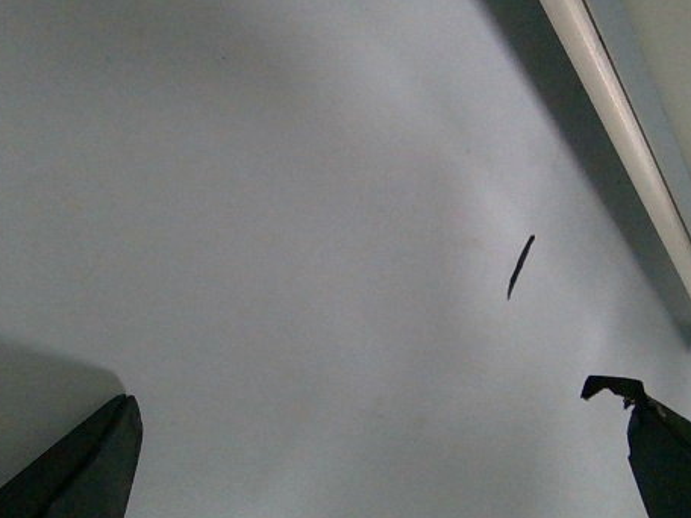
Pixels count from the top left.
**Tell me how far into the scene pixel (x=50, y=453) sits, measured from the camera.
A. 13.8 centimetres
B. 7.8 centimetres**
B.

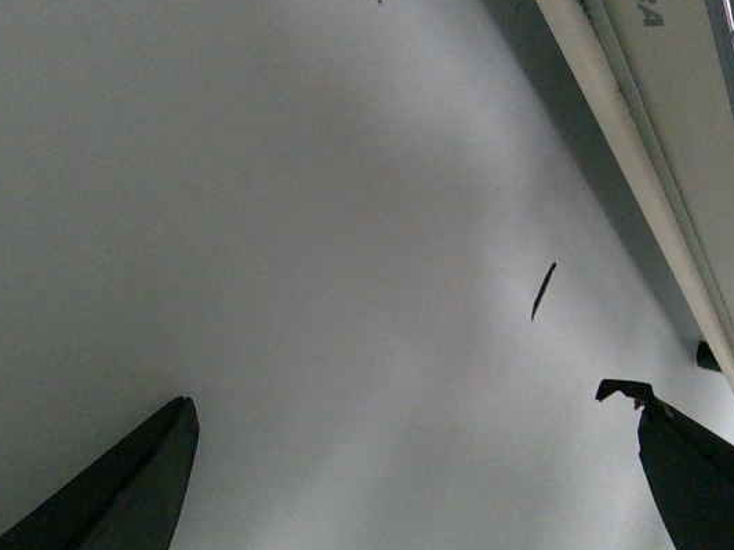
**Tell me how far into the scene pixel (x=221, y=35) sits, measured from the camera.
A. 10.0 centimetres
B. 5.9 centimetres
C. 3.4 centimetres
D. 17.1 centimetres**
A.

